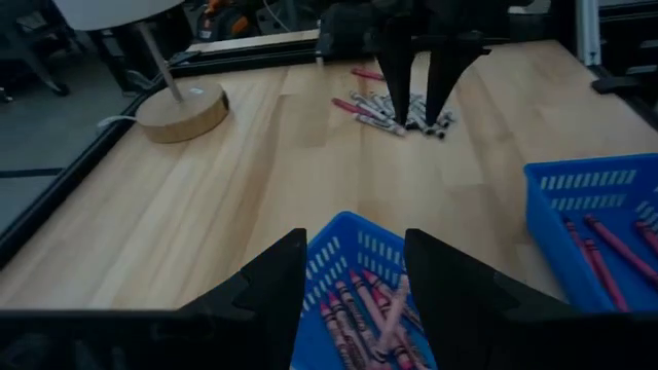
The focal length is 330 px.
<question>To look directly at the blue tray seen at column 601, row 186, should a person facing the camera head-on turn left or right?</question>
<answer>left</answer>
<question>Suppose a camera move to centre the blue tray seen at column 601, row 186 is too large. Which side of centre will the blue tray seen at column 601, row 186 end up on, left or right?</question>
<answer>left</answer>
